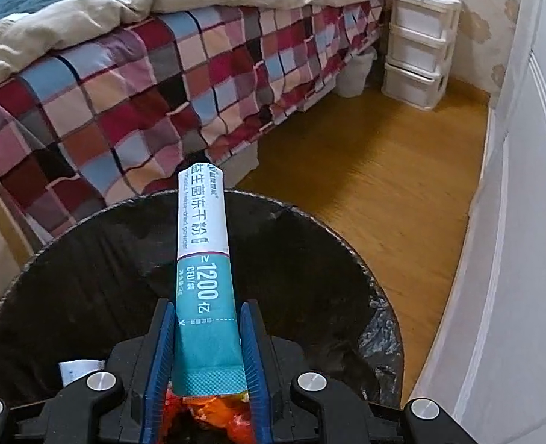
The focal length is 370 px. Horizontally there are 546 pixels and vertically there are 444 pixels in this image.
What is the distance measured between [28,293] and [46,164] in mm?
280

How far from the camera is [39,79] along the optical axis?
39.4cm

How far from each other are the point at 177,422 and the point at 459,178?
1.29 meters

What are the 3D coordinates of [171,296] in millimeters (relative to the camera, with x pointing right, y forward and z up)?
(-83, 297, -62)

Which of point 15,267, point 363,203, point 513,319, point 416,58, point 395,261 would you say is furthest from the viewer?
point 416,58

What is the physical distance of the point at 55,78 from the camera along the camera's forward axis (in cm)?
41.0

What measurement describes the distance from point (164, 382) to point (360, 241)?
0.98 meters

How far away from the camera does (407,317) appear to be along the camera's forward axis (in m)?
0.86

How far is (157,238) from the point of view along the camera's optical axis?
29.8cm

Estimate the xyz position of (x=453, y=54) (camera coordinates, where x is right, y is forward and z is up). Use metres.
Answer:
(0.962, 1.612, 0.835)

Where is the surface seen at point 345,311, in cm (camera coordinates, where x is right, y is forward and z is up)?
(5.2, 25.2, -6.2)

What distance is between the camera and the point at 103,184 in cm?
54.1

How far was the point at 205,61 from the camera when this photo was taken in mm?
652

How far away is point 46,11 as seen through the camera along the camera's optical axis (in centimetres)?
37.5

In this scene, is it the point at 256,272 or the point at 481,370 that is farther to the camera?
the point at 481,370

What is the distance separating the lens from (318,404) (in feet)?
0.24

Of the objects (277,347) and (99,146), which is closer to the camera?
(277,347)

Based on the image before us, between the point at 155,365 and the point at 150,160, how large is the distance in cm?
57.6

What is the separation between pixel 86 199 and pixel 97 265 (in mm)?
293

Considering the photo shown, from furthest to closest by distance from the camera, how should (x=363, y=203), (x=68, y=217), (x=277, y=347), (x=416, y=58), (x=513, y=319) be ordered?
(x=416, y=58), (x=363, y=203), (x=68, y=217), (x=513, y=319), (x=277, y=347)

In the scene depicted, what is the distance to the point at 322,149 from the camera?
52.10 inches

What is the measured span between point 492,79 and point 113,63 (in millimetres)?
1831

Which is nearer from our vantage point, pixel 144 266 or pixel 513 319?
pixel 144 266
